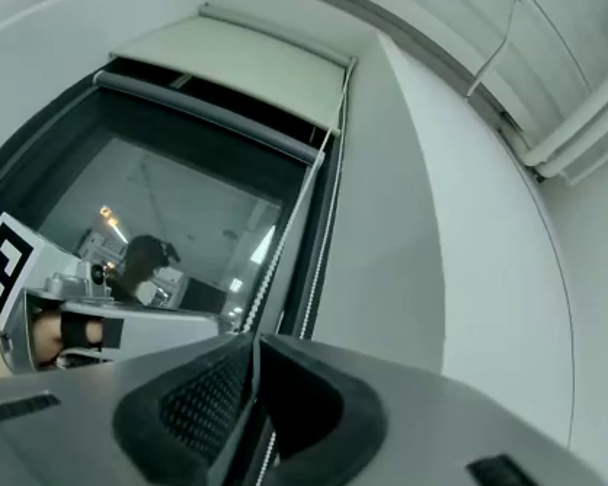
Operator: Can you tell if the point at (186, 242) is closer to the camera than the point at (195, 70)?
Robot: yes
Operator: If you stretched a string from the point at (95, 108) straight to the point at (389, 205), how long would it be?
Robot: 70cm
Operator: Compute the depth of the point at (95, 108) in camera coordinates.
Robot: 33cm
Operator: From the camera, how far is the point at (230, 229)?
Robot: 41cm
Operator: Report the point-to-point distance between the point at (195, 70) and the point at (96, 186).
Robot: 42cm
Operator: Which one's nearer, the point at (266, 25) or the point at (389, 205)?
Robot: the point at (389, 205)
